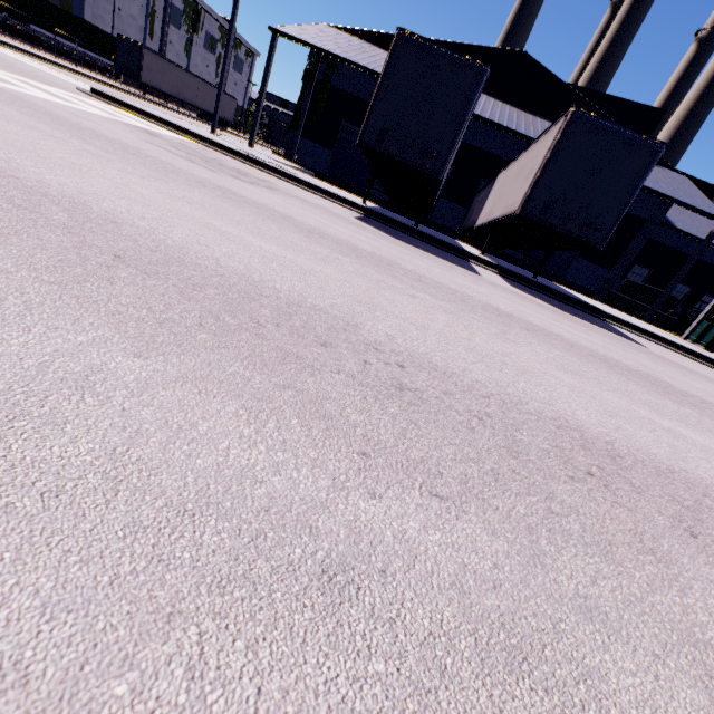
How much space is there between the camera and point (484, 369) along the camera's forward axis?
9.99 feet

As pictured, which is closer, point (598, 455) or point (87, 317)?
point (87, 317)

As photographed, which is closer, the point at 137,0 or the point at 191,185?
the point at 191,185

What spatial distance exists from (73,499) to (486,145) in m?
27.4

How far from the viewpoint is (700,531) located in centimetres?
202

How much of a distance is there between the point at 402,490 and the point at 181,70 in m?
47.8

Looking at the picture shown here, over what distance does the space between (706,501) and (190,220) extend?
191 inches

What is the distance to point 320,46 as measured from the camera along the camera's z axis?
17766 millimetres

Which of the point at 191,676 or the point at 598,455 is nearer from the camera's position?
the point at 191,676

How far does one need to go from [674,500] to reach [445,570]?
6.66ft

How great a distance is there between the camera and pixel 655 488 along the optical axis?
2.29 metres

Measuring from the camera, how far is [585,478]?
6.75ft

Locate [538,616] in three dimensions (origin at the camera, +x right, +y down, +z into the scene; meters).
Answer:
(0.58, 0.83, 1.14)

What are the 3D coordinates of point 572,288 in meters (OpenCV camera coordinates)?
(15.03, -4.78, 24.86)

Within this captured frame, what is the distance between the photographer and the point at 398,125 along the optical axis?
9828 mm

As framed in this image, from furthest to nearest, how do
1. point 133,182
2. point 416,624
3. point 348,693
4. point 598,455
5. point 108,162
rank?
point 108,162
point 133,182
point 598,455
point 416,624
point 348,693

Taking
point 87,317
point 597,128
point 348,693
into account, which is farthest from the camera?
point 597,128

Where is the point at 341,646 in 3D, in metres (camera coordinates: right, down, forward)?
(-0.04, 0.70, 0.86)

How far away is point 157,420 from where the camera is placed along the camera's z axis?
4.11ft

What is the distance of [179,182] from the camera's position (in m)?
5.11

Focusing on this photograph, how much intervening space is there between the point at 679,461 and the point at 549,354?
1846 millimetres

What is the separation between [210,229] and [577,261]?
26.8 m

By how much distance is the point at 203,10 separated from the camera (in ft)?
194
